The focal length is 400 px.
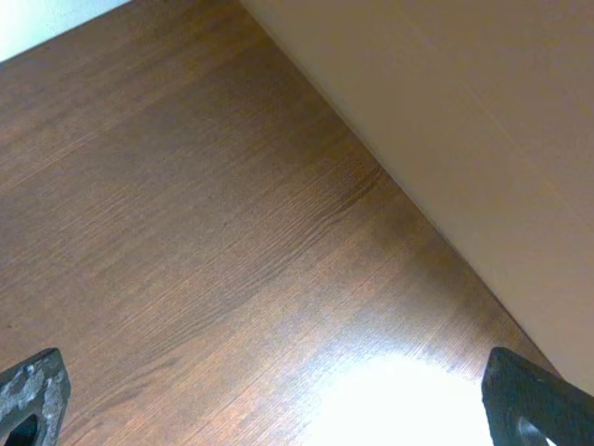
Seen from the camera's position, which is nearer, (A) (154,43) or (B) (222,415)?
(B) (222,415)

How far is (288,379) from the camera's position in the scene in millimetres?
468

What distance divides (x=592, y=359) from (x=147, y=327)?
0.522m

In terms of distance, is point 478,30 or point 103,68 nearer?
point 478,30

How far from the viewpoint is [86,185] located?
466 millimetres

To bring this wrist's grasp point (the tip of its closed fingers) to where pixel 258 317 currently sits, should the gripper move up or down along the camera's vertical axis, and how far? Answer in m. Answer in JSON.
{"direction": "down", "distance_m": 0.078}

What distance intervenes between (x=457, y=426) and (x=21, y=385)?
54.6cm

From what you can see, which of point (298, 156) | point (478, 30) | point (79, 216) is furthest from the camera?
point (298, 156)

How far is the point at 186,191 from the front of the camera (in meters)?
0.496

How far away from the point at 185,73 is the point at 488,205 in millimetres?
419

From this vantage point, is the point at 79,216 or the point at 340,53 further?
the point at 340,53

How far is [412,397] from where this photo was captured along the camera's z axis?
49.9cm

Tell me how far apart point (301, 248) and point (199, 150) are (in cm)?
18.2

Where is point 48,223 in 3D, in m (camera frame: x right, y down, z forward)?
(-0.284, 0.001, 0.445)

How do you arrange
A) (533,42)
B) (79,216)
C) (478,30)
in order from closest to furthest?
1. (533,42)
2. (478,30)
3. (79,216)

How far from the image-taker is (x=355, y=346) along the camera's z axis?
19.62 inches

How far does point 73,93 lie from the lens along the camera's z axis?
0.491 meters

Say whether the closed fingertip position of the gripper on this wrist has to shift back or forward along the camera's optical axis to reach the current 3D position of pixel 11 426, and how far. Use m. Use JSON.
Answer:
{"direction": "back", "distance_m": 0.024}

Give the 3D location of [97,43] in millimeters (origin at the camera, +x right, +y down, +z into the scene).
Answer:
(-265, -237, 516)

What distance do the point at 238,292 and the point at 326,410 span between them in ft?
0.561

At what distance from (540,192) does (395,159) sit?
7.25 inches

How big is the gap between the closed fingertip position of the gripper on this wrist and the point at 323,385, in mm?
414

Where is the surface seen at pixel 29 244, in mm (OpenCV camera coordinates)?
(-300, 24, 434)

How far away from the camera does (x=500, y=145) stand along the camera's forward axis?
1.338ft

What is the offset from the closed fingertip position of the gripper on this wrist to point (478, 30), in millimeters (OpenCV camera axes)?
(162, -202, 260)

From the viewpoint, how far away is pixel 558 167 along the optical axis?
14.79 inches

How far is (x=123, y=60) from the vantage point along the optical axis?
52.0cm
